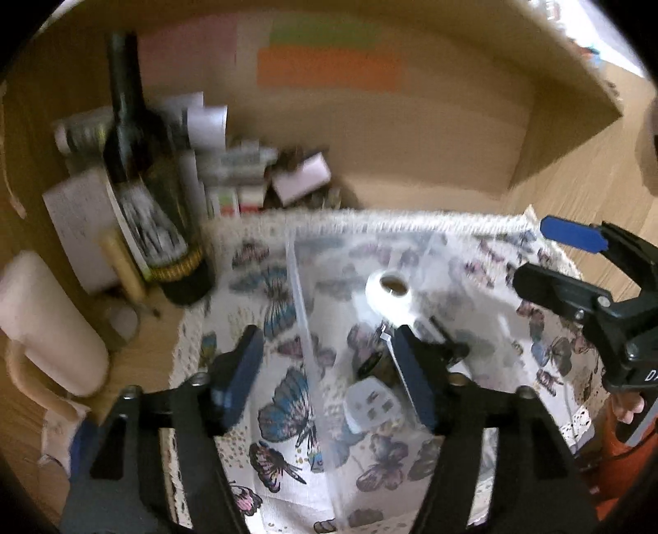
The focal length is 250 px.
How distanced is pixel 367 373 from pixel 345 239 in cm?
19.1

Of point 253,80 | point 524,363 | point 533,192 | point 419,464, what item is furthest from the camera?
point 533,192

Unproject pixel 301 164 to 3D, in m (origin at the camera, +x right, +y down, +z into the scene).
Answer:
(-0.034, -0.128, 0.304)

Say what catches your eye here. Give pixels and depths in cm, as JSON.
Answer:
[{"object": "white plug", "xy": [372, 407], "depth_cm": 16.2}]

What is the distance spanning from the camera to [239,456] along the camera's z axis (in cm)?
14.8

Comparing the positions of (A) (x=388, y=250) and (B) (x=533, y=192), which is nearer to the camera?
(A) (x=388, y=250)

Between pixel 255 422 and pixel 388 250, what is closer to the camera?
pixel 255 422

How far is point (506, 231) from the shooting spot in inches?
16.02

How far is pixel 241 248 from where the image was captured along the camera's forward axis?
11.99 inches

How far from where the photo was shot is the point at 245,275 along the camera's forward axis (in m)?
0.287

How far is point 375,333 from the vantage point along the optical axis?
24.6 cm

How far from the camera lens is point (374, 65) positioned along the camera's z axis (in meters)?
0.276

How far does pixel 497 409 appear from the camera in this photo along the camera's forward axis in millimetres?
61

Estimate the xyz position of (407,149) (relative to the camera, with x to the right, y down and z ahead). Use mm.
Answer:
(133, -196, 380)

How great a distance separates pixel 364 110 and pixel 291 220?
204mm

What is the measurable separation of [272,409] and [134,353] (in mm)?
172

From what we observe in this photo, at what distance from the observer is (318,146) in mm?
356

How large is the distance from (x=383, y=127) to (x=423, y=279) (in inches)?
9.48
